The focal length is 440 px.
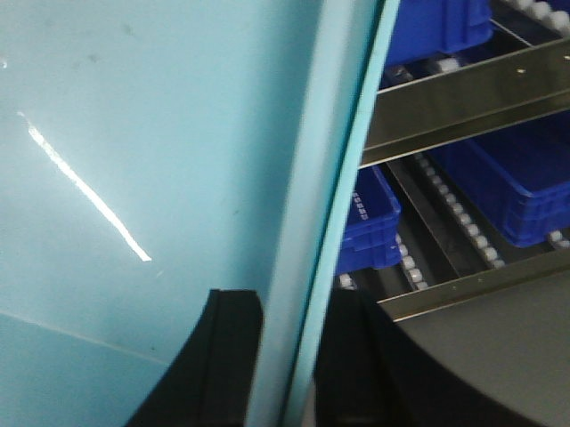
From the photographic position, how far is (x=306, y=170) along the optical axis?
0.105 metres

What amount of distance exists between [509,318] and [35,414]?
1.040 m

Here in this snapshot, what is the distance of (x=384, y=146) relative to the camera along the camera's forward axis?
50.7 cm

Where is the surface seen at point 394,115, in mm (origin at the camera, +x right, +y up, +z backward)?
(121, 90, -478)

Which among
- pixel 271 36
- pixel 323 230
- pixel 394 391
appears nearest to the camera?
pixel 394 391

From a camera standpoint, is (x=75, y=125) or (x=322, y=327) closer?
(x=322, y=327)

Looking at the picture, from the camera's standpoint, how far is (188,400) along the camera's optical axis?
0.234 ft

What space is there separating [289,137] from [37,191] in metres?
0.107

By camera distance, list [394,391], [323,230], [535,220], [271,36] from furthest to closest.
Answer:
[535,220] → [271,36] → [323,230] → [394,391]

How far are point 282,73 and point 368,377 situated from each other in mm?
113

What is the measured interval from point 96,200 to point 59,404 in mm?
90

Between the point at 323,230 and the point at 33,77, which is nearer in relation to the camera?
the point at 323,230

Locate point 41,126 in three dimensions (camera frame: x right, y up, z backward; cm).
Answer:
(-9.6, 2.8, -17.5)

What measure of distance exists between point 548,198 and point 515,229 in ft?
0.290

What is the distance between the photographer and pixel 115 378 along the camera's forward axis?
188 mm

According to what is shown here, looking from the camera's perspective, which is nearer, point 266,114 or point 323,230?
point 323,230

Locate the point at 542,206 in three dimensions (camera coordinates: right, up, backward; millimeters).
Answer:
(492, -19, -834)

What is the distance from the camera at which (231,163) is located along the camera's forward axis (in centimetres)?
17.2

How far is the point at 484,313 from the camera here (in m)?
1.005

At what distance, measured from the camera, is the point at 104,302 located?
0.186 m

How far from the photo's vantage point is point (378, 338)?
8.5 centimetres

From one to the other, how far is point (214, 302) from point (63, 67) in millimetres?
122

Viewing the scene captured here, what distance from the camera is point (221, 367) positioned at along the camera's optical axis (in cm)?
8.1
